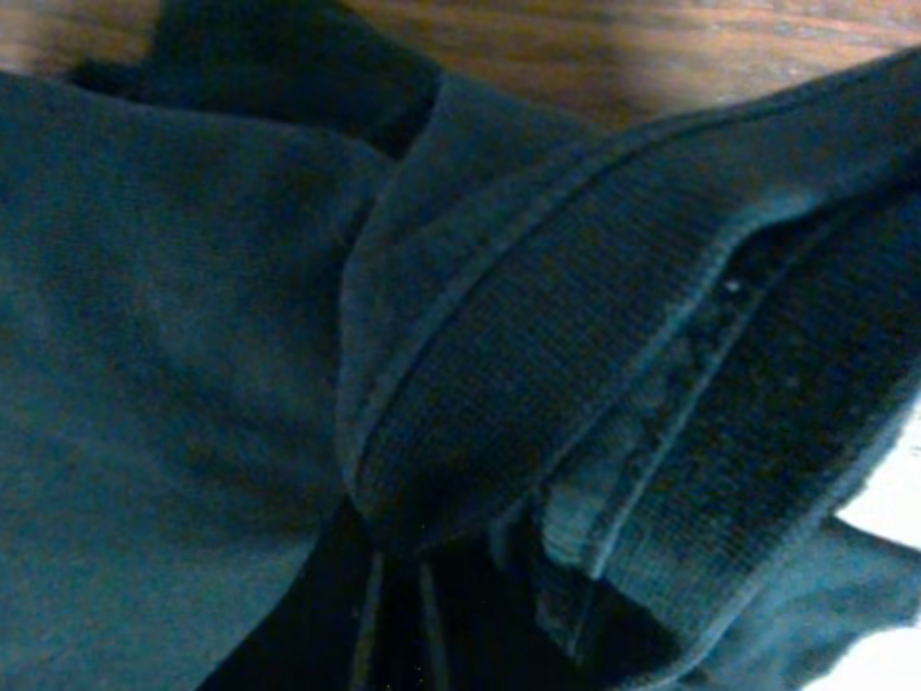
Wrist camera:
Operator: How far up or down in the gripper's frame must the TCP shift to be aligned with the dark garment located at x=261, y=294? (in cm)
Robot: 2.5 cm up
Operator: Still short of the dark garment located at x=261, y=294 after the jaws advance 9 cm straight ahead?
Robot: no
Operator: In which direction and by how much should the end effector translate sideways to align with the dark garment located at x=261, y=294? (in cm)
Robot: 3.0 cm left
